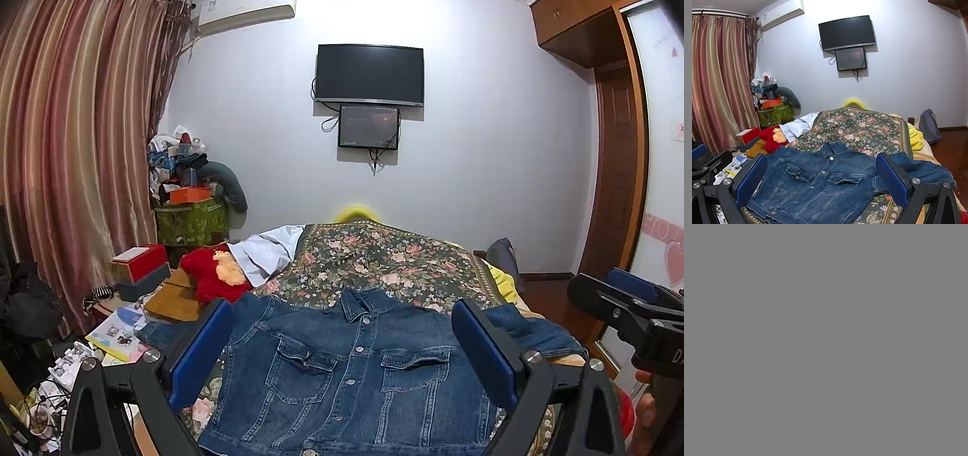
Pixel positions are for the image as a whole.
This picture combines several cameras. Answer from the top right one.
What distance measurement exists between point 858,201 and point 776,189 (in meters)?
0.351

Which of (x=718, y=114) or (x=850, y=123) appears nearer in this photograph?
(x=850, y=123)

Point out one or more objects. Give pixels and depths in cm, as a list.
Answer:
- backpack (929,127): 130.1 cm

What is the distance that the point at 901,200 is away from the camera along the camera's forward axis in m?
0.064

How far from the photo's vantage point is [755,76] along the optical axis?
2.111 m

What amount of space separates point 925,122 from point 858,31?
1.495 meters

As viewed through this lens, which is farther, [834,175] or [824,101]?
[824,101]

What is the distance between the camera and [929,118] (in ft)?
4.445

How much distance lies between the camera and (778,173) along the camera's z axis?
51.9cm

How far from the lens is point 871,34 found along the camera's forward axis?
1417 mm

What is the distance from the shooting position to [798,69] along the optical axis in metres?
1.942

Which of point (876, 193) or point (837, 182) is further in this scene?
point (837, 182)

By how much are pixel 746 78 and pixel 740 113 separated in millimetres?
597

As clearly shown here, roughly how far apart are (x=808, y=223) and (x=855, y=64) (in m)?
1.695

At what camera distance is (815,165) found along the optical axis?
603mm

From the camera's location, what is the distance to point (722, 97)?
139.6 centimetres

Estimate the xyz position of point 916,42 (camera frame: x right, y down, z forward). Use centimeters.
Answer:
(122.0, -97.1, 129.0)

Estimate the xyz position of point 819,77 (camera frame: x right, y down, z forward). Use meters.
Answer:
(-0.157, -0.515, 1.889)
